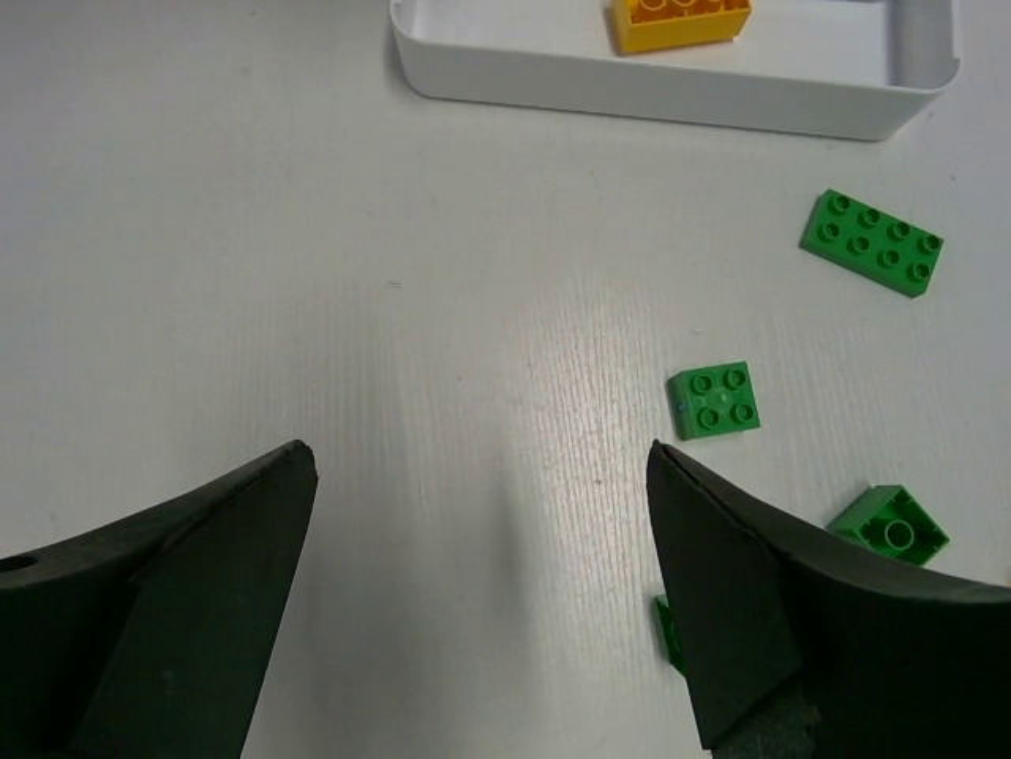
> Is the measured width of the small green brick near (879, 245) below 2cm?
no
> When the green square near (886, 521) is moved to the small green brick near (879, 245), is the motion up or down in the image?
up
